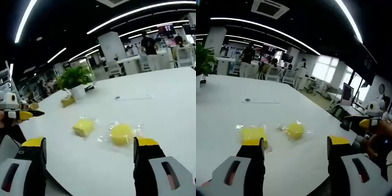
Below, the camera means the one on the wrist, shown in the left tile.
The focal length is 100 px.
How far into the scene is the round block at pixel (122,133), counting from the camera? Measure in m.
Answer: 0.31m
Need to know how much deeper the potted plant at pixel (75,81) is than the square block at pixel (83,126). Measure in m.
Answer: 0.46m
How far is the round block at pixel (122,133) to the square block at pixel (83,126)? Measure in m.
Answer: 0.18m
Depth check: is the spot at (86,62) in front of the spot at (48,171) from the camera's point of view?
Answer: no
